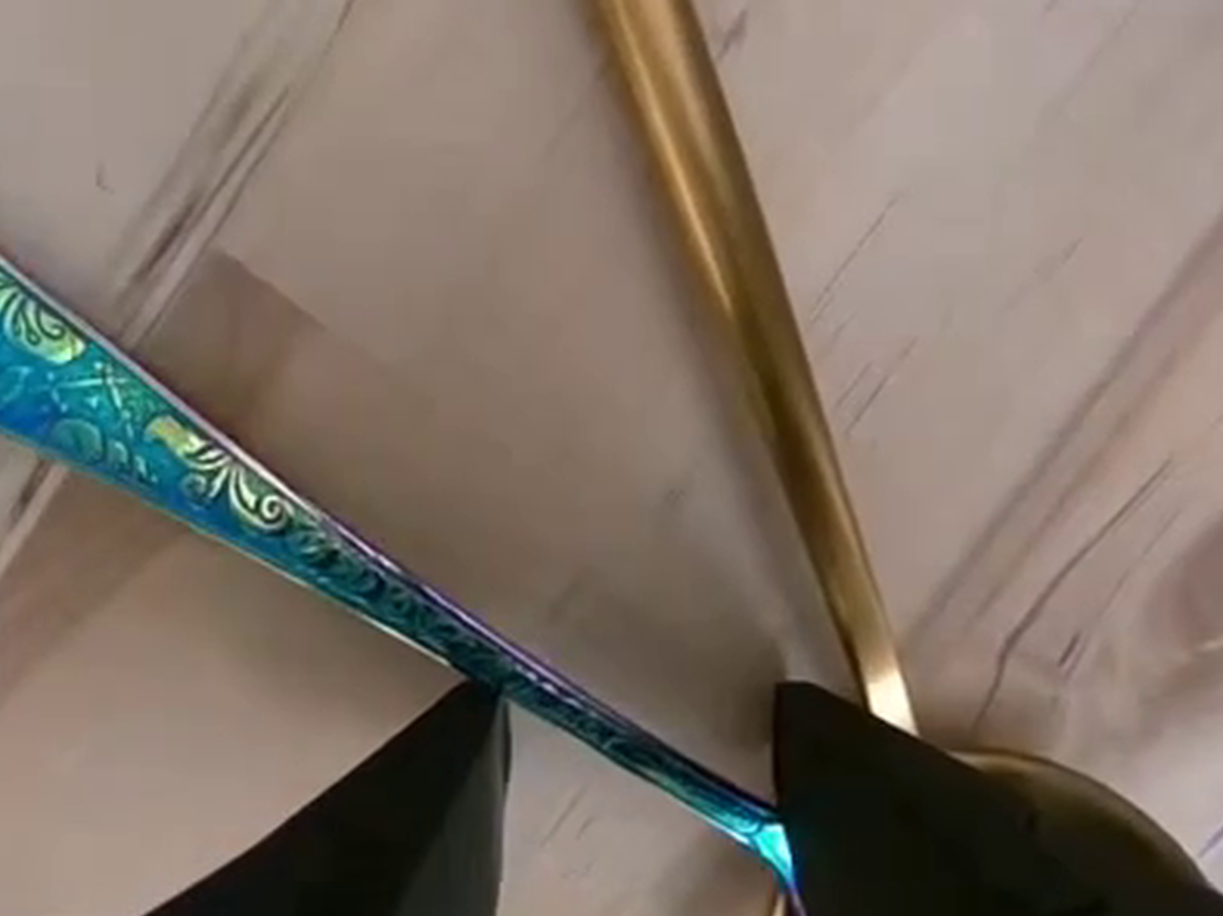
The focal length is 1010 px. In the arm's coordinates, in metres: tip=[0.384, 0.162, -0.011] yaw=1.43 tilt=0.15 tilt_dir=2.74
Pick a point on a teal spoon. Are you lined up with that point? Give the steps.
Teal spoon: at (162, 439)
Spot straight below the gripper: (654, 716)
Offset right in the image ≈ -0.044 m
Offset up in the image ≈ 0.032 m
Image right, in the arm's axes = (cos(yaw), sin(yaw)) = (cos(1.43), sin(1.43)) = (0.140, 0.990)
Image up, in the arm's axes = (-sin(yaw), cos(yaw)) = (-0.990, 0.140)
Move = offset right × image right + offset up × image up = -0.044 × (0.140, 0.990) + 0.032 × (-0.990, 0.140) = (-0.038, -0.039) m
Target = tip + move = (0.384, 0.162) + (-0.038, -0.039) = (0.346, 0.123) m
Length of the move = √((-0.038)² + (-0.039)²) = 0.054 m
Lined up (within 0.02 m)? 0.054 ≥ 0.02, so no
